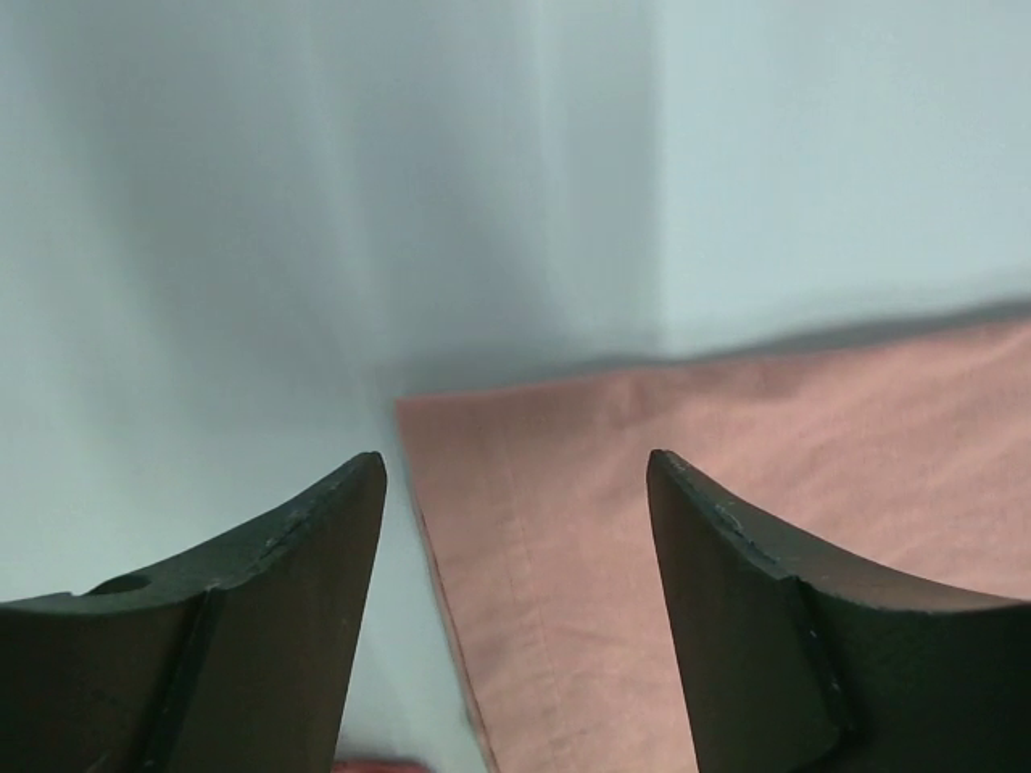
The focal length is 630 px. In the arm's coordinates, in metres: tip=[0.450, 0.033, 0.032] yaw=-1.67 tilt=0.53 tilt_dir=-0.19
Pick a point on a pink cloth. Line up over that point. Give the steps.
Pink cloth: at (890, 450)
Going straight down, the gripper lands at: (511, 439)
Gap right in the image: about 0.104 m
Gap up in the image: about -0.008 m
Image right, in the arm's axes = (cos(yaw), sin(yaw)) = (cos(-1.67), sin(-1.67)) = (-0.099, -0.995)
Image up, in the arm's axes = (-sin(yaw), cos(yaw)) = (0.995, -0.099)
Move = gap right * image right + gap up * image up = 0.104 * (-0.099, -0.995) + (-0.008) * (0.995, -0.099) = (-0.018, -0.103) m
Goal = tip + move = (0.450, 0.033) + (-0.018, -0.103) = (0.432, -0.070) m
Distance to move = sqrt((-0.018)^2 + (-0.103)^2) = 0.105 m
Lined up to begin with (within 0.02 m)? 0.105 >= 0.02, so no
